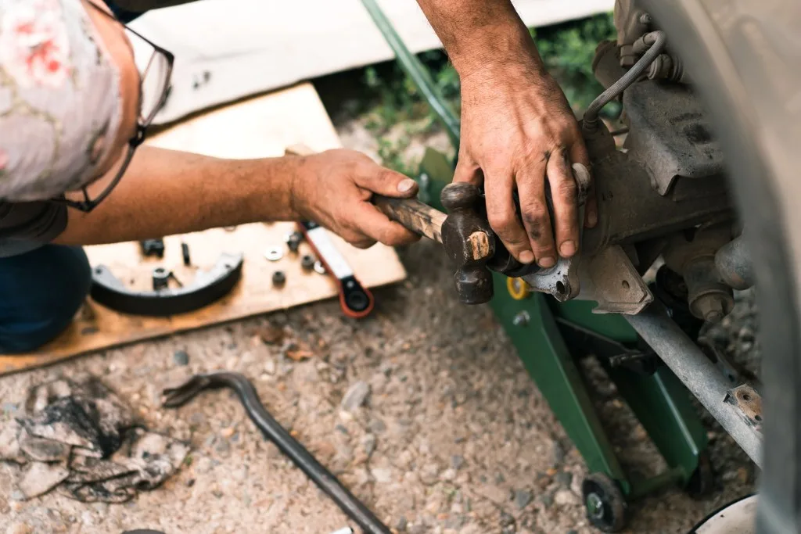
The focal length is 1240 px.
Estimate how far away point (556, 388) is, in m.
1.526
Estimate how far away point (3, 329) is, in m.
1.559
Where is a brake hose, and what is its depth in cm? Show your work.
Position in the image: (626, 78)
Endpoints: (583, 127), (665, 34)
Size in pixels = √((665 - 583)² + (127 - 34)²) = 124 px
Physical size ≈ 11.8 cm
Depth = focal length · physical size / size in pixels = 1240 · 11.8 / 124 = 118.0 cm
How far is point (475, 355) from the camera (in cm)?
168.3
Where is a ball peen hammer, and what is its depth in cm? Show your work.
Position in the image: (447, 231)
Endpoints: (293, 145), (492, 277)
Size in pixels = √((492 - 293)² + (277 - 145)²) = 239 px
Physical size ≈ 22.2 cm
Depth = focal length · physical size / size in pixels = 1240 · 22.2 / 239 = 115.2 cm
